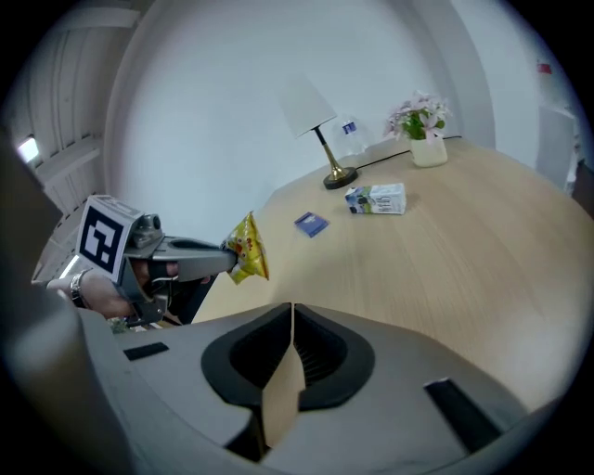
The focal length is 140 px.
I'd like to know which is nearer the camera: the wrapper near [246, 249] or point [265, 180]. wrapper near [246, 249]
distance camera point [281, 241]
(Unit: centimetres) Just the number. 39.5
When you look at this picture and think about how far things are from the camera, which would you say is nearer, point [316, 297] or point [209, 224]? point [316, 297]
is point [422, 222] further away than 30 cm from cam
Answer yes or no. no
